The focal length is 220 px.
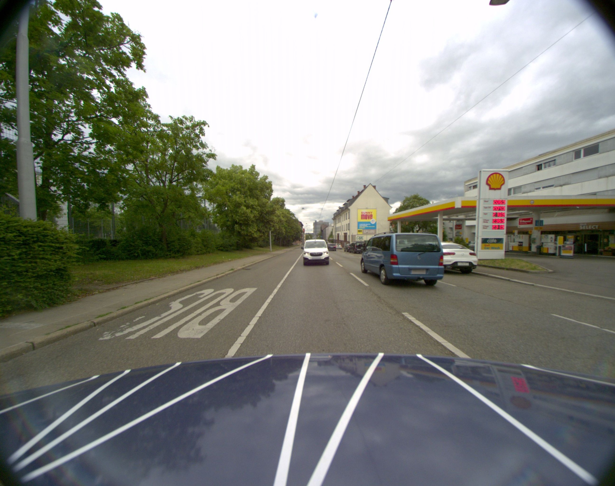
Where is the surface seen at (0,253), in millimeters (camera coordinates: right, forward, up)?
(-5921, 4152, -154)

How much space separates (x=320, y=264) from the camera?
16764 mm

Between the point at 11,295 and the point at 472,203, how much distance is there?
24.1 m

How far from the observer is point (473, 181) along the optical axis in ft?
135

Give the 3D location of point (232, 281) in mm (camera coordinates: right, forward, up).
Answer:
(-3570, 10085, -1659)

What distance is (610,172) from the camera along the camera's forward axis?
22.4 meters

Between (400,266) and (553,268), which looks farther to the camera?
(553,268)

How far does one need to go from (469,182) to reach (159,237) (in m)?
51.2

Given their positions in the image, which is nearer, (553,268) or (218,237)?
(553,268)

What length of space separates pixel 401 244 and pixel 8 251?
29.1 feet

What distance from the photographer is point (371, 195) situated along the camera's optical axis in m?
56.0

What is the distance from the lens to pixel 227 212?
25852mm

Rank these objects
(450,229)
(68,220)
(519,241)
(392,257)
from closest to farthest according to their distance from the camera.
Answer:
(392,257) → (68,220) → (519,241) → (450,229)

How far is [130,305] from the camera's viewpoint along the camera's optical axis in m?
5.82

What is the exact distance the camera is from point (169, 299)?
6.57 meters

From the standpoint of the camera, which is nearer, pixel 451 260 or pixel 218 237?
pixel 451 260

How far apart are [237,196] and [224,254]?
10217 mm

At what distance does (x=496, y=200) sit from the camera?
1388cm

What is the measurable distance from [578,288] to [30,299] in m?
16.3

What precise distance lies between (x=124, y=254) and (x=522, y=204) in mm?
29191

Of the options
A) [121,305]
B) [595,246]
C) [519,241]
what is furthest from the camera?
[595,246]

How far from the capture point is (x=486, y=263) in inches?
556

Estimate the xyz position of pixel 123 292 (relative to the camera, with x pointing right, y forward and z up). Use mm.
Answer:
(-6172, 7206, -1553)
